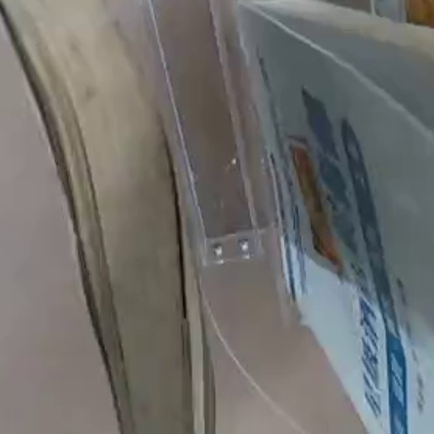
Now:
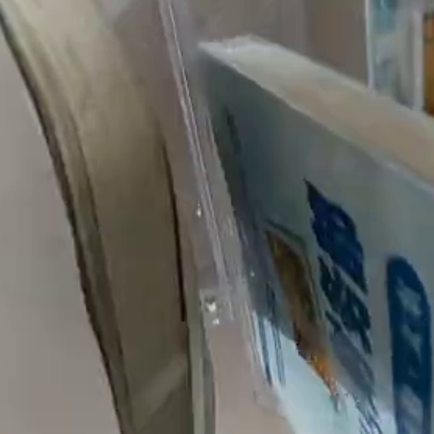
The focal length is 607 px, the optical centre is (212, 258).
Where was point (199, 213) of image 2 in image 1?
[233, 162]
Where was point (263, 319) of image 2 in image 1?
[289, 243]
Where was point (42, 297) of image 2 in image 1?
hidden
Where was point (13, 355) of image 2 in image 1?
[66, 291]
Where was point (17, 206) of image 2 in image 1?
hidden
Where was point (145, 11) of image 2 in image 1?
out of view
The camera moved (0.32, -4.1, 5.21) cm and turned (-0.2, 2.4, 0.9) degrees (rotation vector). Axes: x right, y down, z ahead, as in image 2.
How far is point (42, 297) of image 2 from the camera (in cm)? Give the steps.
In image 1: hidden, so can't triangulate
Estimated depth ≈ 39.3 cm
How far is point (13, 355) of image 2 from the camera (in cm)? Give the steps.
In image 1: (66, 291)
Lens distortion: small
Corrected for the turn = (66, 291) rotated by (0.2, -2.4, -0.9) degrees = (39, 292)
Parallax in y = 292 − 355 = -63 px
Pixels from centre = 292 − 258 = 34 px
Depth = (focal length × move down − pixels from centre × move ahead) ÷ parallax = (607 × (-4.1) − 34 × 5.21) ÷ (-63) = (-2488.7 − 177.14) ÷ (-63) = -2665.84 ÷ (-63) = 42.3 cm
